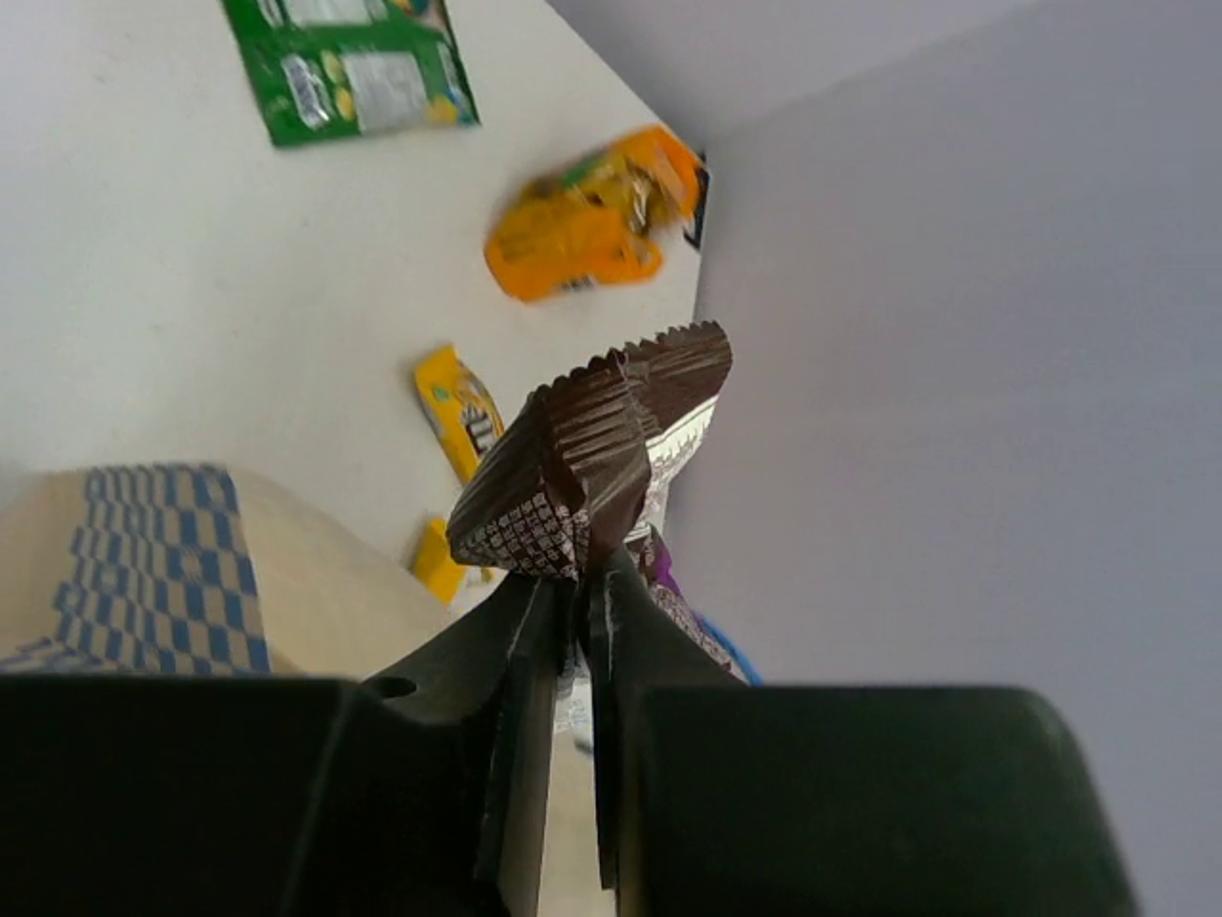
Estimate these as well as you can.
I'd like the real length of the yellow candy pack at <579, 224>, please. Answer in cm.
Somewhere around 19.3 cm.
Along the viewing direction, how far away is the yellow candy pack at <579, 224> in cm?
The camera is 58.2 cm from the yellow candy pack at <579, 224>.
